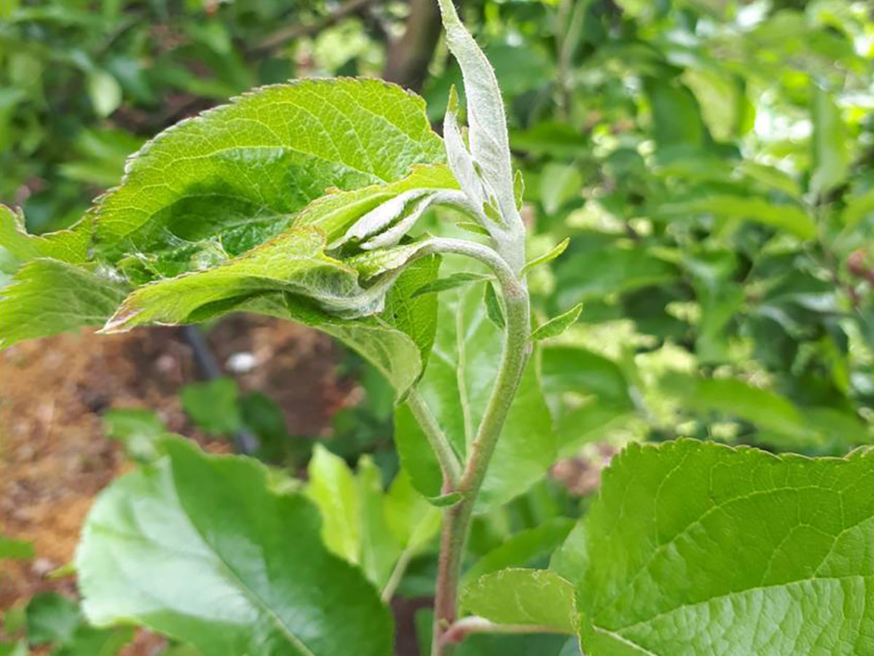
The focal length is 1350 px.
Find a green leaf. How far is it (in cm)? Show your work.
Pixel: (259, 168)
Endpoints: (97, 233), (422, 105)
Size in the image = √((422 - 97)² + (233 - 105)²) = 349 px
True size ≈ 5.8 cm
Depth = focal length × true size / size in the image = 1350 × 5.8 / 349 = 22.4 cm
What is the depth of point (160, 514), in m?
0.330
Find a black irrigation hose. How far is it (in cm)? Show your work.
Pixel: (213, 373)
Endpoints: (188, 325), (252, 453)
Size in the image = √((252 - 188)² + (453 - 325)²) = 143 px
True size ≈ 8.9 cm
Depth = focal length × true size / size in the image = 1350 × 8.9 / 143 = 84.0 cm
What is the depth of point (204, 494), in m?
0.324
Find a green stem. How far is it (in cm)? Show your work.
Pixel: (436, 441)
Endpoints: (411, 389), (457, 485)
Size in the image = √((457 - 411)² + (485 - 389)²) = 106 px
True size ≈ 1.9 cm
Depth = focal length × true size / size in the image = 1350 × 1.9 / 106 = 24.2 cm
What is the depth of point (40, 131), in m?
0.651
